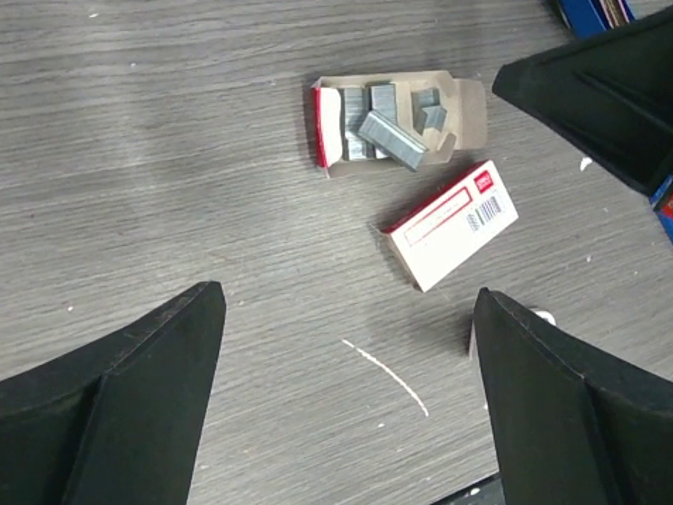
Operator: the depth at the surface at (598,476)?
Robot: Around 74 millimeters
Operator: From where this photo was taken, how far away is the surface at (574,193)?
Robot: Around 333 millimeters
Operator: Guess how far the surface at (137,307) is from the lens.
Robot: Around 245 millimeters
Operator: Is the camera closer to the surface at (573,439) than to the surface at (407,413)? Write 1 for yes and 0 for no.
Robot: 1
